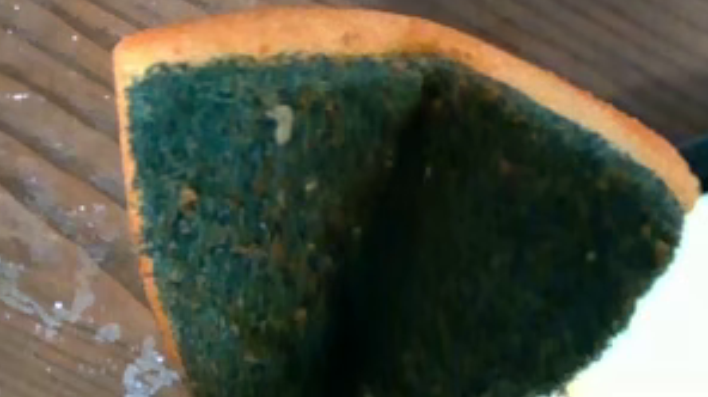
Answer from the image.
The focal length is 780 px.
(1) Compute the depth of the spot at pixel (443, 319) in camera coordinates. Answer in meters.
Solution: I'd estimate 0.074 m.
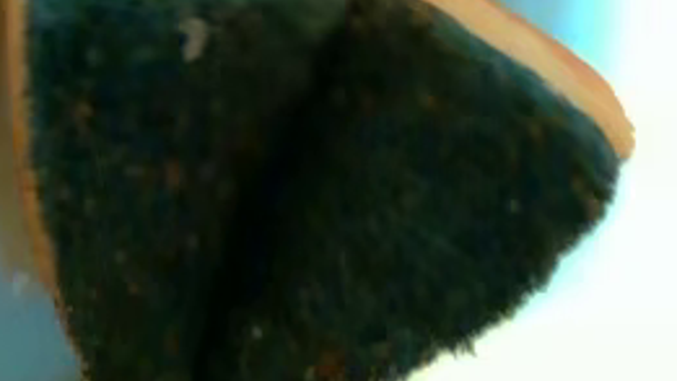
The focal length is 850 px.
(2) Compute the depth of the spot at pixel (608, 309) in camera coordinates. Answer in meters.
Solution: I'd estimate 0.131 m.
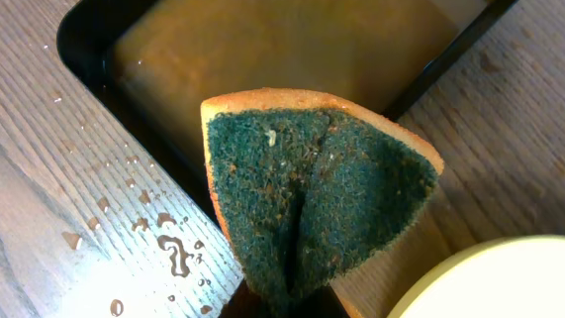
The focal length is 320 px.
(3) Compute the depth of the spot at pixel (462, 107) in camera coordinates. Answer in meters.
Solution: I'd estimate 0.226 m.
